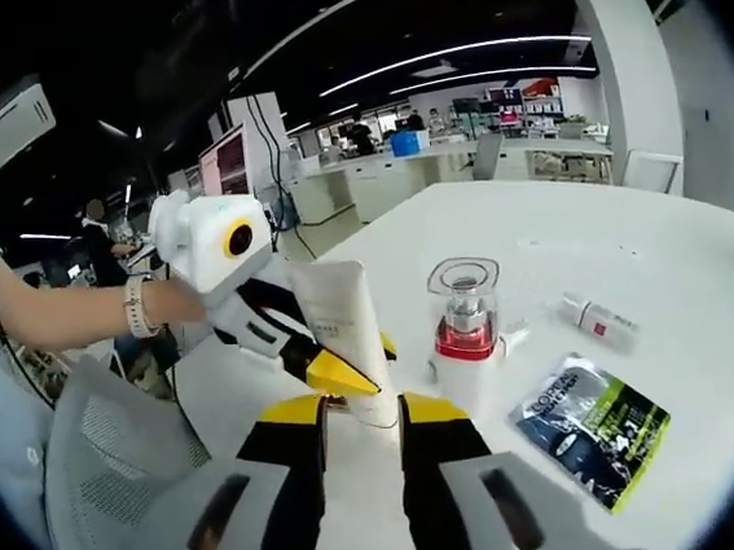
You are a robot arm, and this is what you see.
Input: Distance of point (338, 194) from the lens? I need it in inches.
Output: 152.2
Input: Distance of point (299, 293) from the lens? I need it in inches.
Output: 6.4
Input: Distance of point (212, 419) from the lens? I need it in inches.
Output: 11.0
Input: Distance of point (280, 423) from the lens? I need it in inches.
Output: 3.1
Input: Distance of point (333, 89) from the lens? I need it in inches.
Output: 173.6
